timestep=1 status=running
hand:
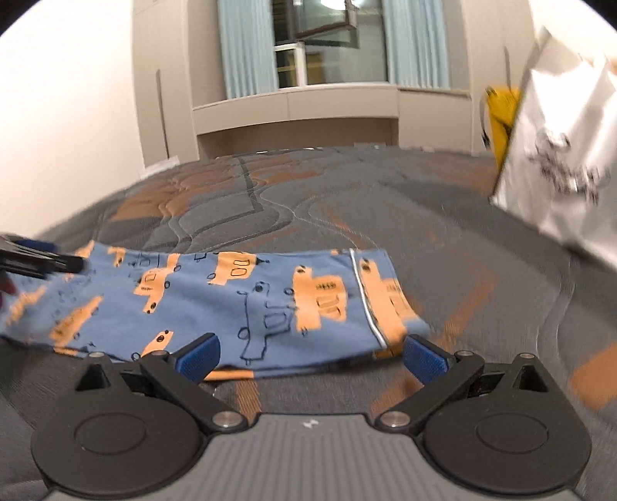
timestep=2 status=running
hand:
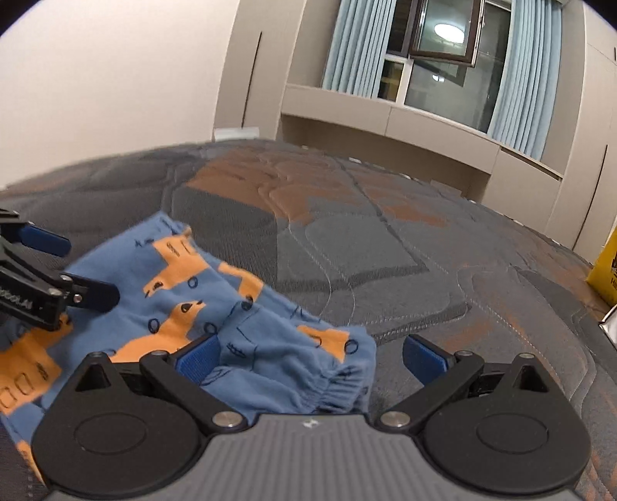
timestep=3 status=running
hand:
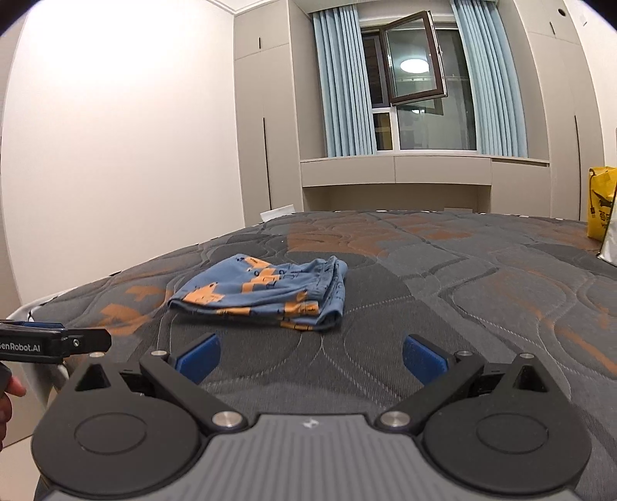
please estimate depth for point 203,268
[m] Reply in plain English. The camera is 0.620 m from point 203,268.
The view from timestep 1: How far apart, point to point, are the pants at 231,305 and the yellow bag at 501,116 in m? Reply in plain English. My estimate is 0.660 m.
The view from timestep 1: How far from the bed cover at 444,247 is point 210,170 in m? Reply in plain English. About 1.011 m, straight-line.
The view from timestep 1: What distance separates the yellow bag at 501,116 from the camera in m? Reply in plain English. 0.471 m.
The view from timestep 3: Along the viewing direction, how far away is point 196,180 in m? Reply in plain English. Around 1.869 m.
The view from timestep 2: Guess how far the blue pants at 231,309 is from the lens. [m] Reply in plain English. Depth: 0.163 m.
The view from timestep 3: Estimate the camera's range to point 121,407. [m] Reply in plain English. Its depth is about 0.050 m.
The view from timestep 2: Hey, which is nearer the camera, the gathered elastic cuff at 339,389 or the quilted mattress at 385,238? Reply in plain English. The nearer one is the gathered elastic cuff.
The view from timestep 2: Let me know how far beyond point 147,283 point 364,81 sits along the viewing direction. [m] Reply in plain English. Point 364,81 sits 1.614 m further back.
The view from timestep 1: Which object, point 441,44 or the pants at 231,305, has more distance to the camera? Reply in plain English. It would be point 441,44.
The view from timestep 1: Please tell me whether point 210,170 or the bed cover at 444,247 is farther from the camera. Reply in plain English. Point 210,170 is the farther one.
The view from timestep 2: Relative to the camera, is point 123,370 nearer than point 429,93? yep
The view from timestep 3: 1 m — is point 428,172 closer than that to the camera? nope
